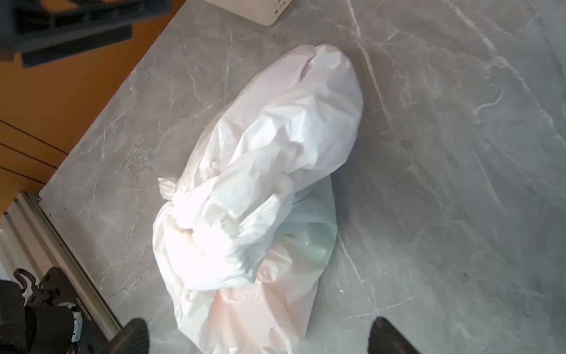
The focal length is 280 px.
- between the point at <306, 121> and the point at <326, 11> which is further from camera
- the point at <326, 11>
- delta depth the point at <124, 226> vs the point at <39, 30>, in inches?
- ~12.0 in
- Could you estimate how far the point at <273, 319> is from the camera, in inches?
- ~8.9 in
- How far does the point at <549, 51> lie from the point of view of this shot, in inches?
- ~12.9 in
